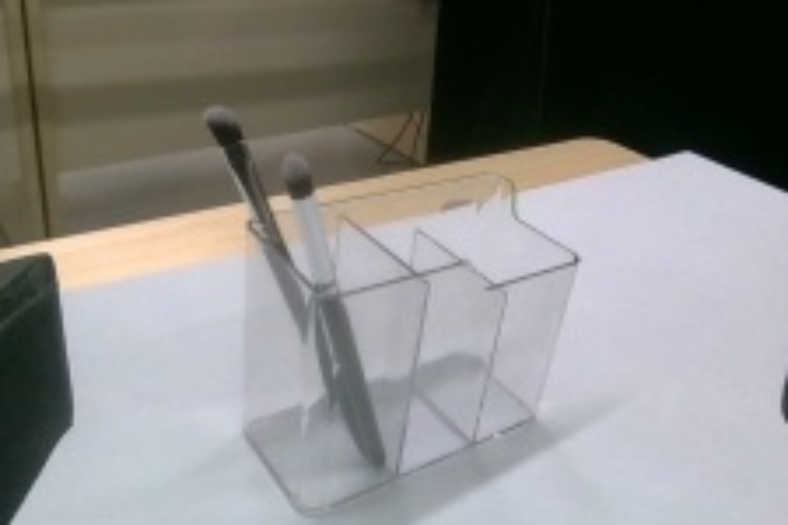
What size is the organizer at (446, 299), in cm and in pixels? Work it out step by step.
True span: about 13.2 cm
Opposite edges: (248, 372), (561, 313)
Apparent span = sqrt((561 - 248)^2 + (372 - 313)^2) = 319 px
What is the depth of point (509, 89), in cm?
157.1
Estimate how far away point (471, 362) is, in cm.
30.0
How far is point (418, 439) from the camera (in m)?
0.305
